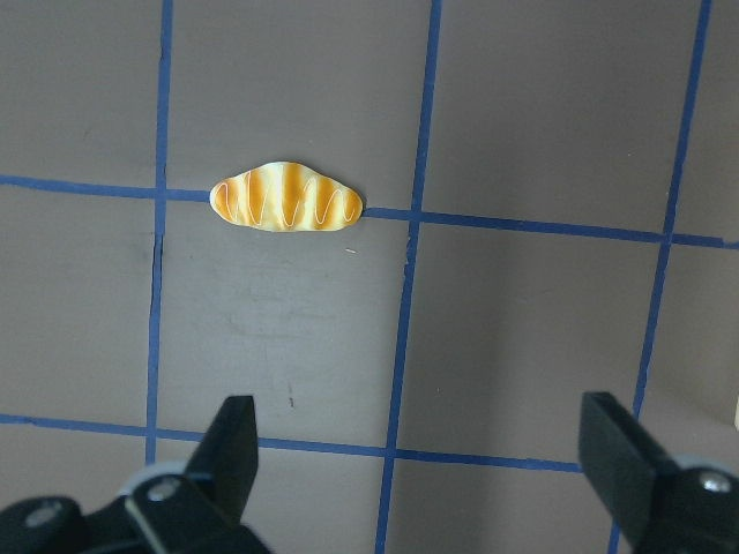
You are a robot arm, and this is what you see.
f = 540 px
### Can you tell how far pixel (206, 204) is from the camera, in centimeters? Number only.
50.7

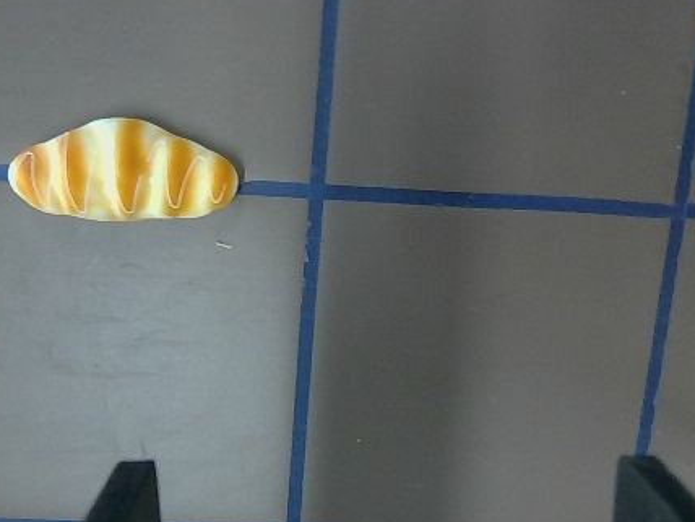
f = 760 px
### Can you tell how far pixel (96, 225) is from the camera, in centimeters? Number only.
48.5

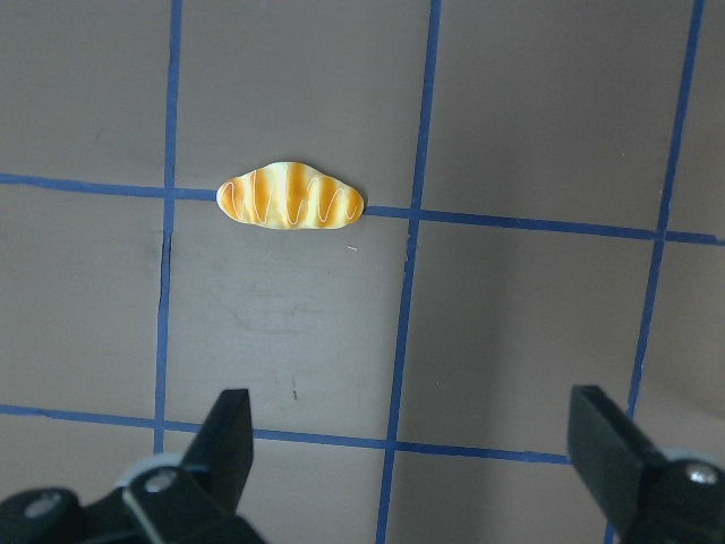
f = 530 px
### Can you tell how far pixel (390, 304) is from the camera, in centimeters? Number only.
52.7

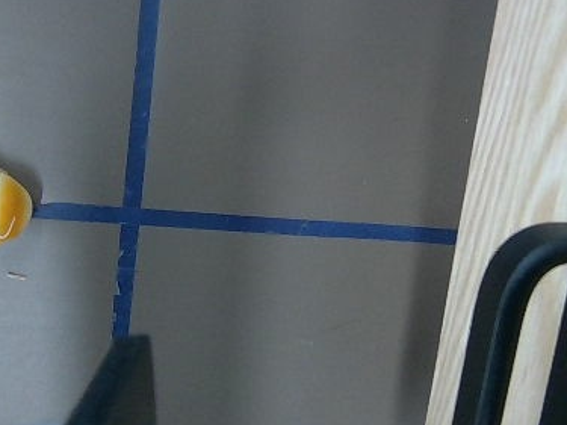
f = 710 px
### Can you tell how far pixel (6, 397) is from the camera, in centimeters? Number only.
41.1

